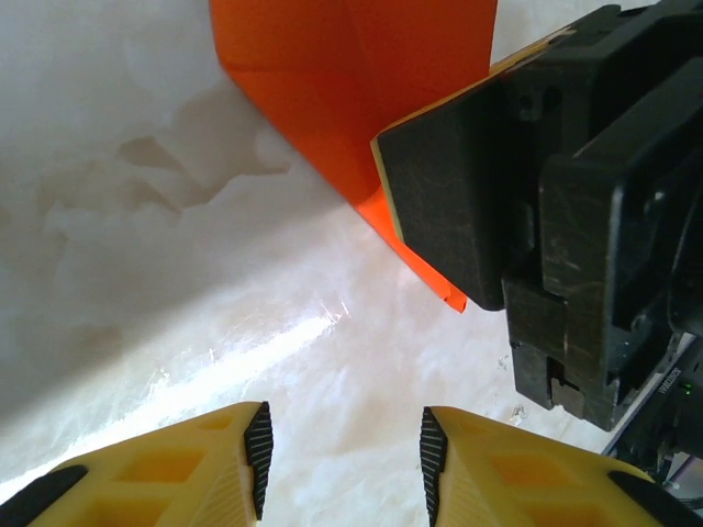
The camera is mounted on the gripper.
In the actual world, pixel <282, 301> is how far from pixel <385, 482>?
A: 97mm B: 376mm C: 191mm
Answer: A
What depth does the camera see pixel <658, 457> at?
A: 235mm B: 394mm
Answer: B
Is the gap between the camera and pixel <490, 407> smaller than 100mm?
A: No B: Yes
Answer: A
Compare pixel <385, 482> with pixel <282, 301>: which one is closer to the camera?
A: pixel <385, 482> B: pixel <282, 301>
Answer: B
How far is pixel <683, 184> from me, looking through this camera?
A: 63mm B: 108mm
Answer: A
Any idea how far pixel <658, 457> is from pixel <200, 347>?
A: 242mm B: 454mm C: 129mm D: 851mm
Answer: B
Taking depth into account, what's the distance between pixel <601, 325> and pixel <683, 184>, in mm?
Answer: 24mm
